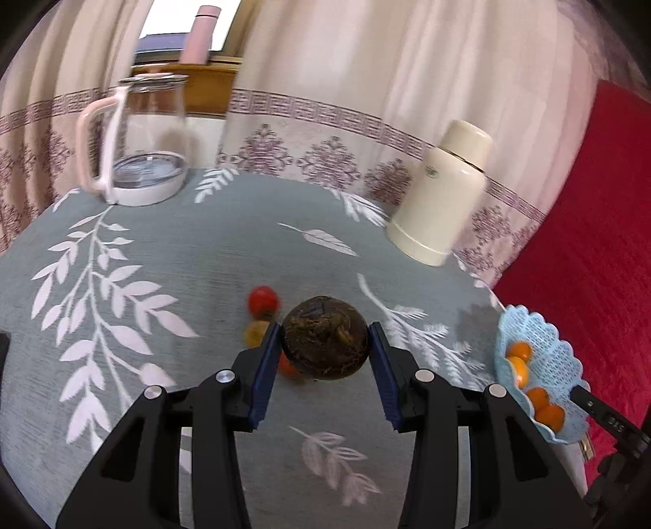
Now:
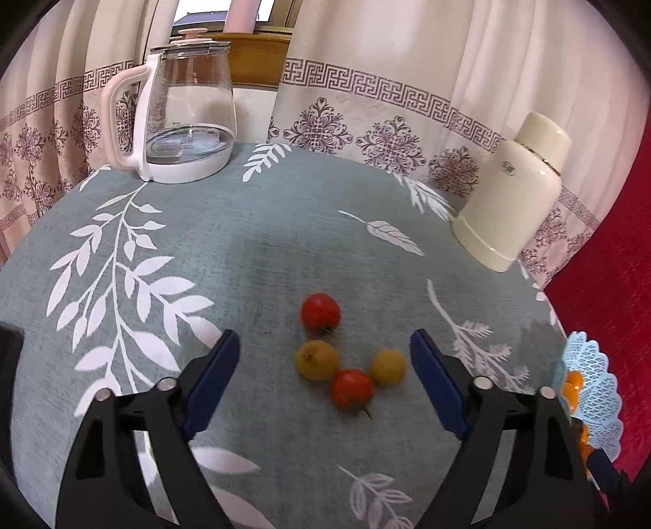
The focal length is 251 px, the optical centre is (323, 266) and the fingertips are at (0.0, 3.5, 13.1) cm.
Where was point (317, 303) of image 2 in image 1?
[260, 294]
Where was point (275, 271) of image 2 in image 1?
[227, 273]
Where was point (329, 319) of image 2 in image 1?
[271, 306]
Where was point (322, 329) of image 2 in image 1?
[265, 314]
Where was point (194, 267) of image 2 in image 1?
[160, 273]
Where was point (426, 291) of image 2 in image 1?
[359, 283]
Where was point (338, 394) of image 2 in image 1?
[285, 366]
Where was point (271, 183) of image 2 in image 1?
[221, 203]
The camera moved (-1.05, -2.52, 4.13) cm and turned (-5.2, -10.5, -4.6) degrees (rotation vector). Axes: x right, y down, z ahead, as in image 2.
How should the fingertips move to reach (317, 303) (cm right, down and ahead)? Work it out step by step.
Match in image 1: (260, 294)
Lens distortion: small
Corrected for the turn = (260, 294) rotated by (5.2, 10.5, 4.6) degrees = (306, 267)
Parallax in y = 267 − 303 = -36 px
Pixels from centre = 267 − 266 = 1 px
Depth = (focal length × move down − pixels from centre × move ahead) / parallax = (251 × (-2.52) − 1 × 4.13) / (-36) = (-632.52 − 4.13) / (-36) = -636.65 / (-36) = 17.7 cm
Right of the camera = (x − centre x) × depth / focal length = (317 − 323) × 17.7 / 251 = -0.4 cm
Down from the camera = (y − centre y) × depth / focal length = (303 − 266) × 17.7 / 251 = 2.6 cm
From the fingertips = (right, down, depth) − fingertips = (-0.4, 2.6, 17.7) − (0.0, 3.5, 13.1) = (-0.4, -0.9, 4.6) cm
Would closing now pinch that exact spot? no
